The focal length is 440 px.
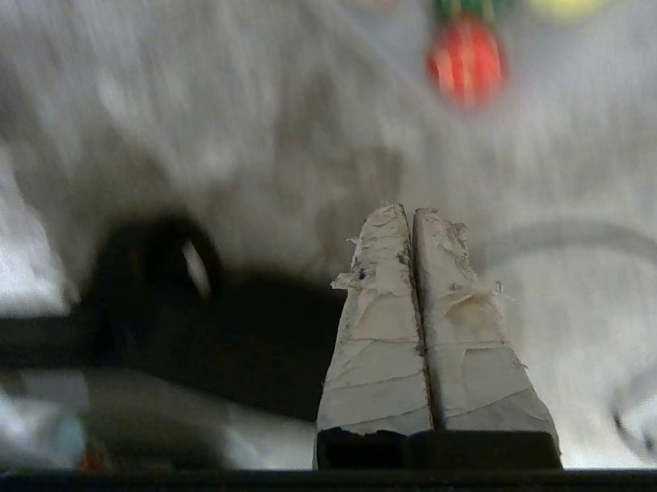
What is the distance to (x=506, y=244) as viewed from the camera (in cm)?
46.5

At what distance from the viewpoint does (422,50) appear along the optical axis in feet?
1.21

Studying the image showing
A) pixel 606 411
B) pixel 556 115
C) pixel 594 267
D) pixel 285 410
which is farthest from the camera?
pixel 606 411

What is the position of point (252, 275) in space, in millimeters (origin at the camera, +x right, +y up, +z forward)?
(-96, -38, 571)

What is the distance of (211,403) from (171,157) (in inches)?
10.98

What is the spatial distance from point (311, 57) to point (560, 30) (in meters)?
0.21

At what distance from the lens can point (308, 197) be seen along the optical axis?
48.2cm

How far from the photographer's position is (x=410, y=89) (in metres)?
0.39

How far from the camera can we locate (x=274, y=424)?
1.065 feet

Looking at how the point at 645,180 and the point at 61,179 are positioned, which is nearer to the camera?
the point at 645,180

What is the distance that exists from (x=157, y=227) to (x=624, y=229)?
0.48m

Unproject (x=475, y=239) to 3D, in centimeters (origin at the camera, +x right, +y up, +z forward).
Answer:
(16.0, 0.7, 46.8)

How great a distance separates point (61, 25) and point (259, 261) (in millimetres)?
300

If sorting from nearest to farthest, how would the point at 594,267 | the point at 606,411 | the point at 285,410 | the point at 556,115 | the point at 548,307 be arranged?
1. the point at 285,410
2. the point at 556,115
3. the point at 594,267
4. the point at 548,307
5. the point at 606,411

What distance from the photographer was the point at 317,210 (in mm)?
489

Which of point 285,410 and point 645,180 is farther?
point 645,180

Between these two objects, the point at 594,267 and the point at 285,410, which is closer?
the point at 285,410

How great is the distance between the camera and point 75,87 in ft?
1.51

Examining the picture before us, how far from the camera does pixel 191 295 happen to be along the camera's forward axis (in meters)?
0.40

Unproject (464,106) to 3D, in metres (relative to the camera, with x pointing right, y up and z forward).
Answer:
(0.122, 0.125, 0.388)

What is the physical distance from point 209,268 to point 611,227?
0.47 metres

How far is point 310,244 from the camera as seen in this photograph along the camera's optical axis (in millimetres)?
521

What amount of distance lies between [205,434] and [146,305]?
4.63 inches
